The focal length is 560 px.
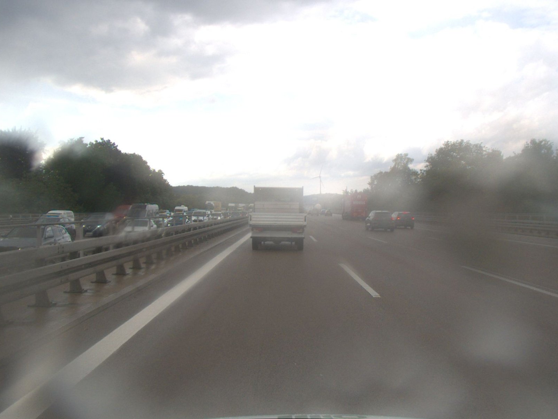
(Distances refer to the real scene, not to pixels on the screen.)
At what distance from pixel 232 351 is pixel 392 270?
8923 mm

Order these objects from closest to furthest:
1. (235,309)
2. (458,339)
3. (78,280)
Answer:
(458,339) < (235,309) < (78,280)

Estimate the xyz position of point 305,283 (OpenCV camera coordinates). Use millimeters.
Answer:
(556, 1483, 11806)

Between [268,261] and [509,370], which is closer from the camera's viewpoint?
[509,370]

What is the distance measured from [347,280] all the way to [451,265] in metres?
5.23

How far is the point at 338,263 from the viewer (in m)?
16.2

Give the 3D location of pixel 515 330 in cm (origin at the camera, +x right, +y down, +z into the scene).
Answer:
(309, 151, 729)

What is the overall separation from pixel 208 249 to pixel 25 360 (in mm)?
14840

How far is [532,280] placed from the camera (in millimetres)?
12823

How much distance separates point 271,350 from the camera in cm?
621

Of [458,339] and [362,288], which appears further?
[362,288]

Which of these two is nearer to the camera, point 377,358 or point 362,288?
point 377,358

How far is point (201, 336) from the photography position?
687 cm

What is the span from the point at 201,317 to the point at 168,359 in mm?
2333

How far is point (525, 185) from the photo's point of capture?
64.2 metres

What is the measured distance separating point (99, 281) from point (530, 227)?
36400 millimetres

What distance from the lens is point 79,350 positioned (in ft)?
19.9

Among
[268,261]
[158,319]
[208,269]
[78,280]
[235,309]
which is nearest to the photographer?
[158,319]

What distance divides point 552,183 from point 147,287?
76400 mm

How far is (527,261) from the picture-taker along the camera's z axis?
706 inches

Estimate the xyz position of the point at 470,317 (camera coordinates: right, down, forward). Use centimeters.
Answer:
(281, 151, 820)

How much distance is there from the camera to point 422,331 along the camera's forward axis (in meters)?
7.18

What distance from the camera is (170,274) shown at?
13.3 metres
